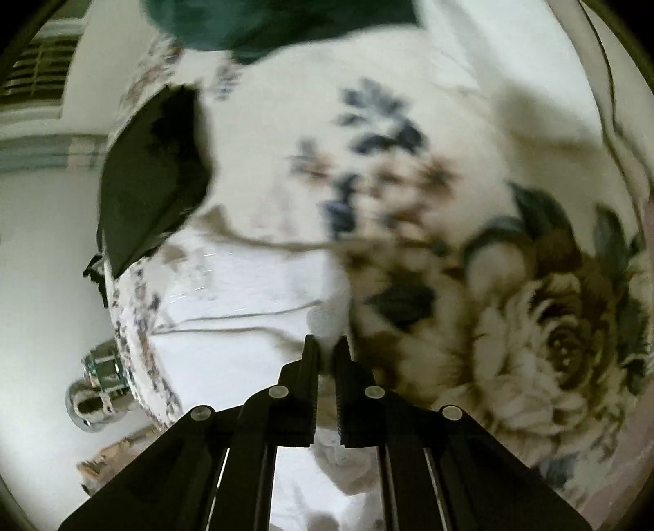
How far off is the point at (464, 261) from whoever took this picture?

14.3 cm.

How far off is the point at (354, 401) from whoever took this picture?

7.5 cm.

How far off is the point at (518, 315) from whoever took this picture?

12.5 cm.

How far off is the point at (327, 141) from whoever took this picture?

18.1 cm.

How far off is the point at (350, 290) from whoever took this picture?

19.0 cm.

